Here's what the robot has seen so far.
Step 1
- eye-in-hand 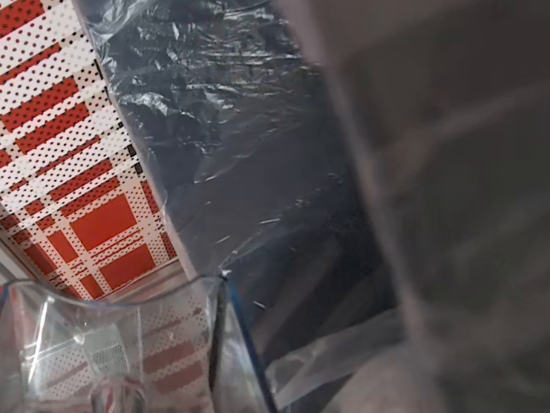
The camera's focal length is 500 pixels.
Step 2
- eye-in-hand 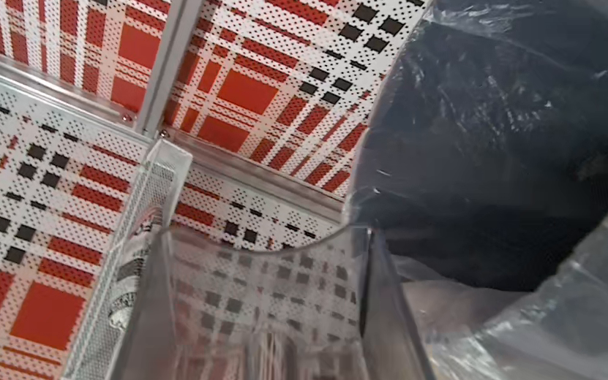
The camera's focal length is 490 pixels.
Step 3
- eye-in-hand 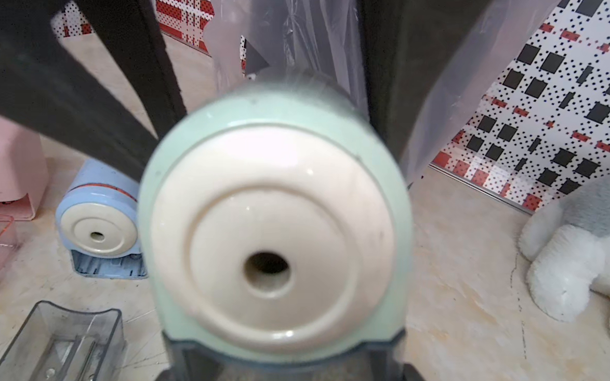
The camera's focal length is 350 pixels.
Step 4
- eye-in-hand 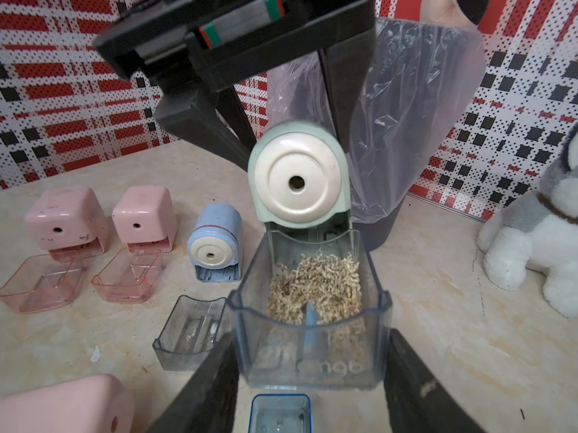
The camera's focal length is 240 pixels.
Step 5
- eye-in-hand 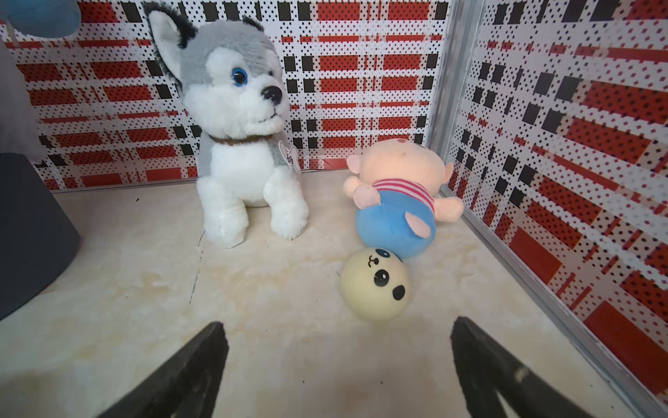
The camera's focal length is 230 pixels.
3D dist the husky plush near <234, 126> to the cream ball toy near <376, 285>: 8.1 in
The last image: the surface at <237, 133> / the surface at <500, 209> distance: 15.8 in
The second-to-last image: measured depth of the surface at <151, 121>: 27.1 in
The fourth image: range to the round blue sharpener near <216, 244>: 11.3 in
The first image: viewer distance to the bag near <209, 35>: 9.3 in
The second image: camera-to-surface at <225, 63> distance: 25.0 in
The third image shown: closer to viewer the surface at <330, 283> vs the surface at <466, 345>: the surface at <330, 283>
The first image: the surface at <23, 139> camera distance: 16.2 in
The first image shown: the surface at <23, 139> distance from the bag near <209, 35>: 10.3 in
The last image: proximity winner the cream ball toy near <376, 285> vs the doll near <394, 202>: the cream ball toy
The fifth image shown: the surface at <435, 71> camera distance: 17.7 in
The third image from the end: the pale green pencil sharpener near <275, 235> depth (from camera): 2.4 in
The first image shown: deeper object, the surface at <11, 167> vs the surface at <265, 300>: the surface at <11, 167>
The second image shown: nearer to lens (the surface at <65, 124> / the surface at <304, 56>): the surface at <304, 56>
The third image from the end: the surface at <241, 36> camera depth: 10.0 in
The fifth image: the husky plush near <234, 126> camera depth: 9.6 in
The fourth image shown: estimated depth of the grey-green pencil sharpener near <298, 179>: 5.2 in
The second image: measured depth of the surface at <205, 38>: 23.6 in
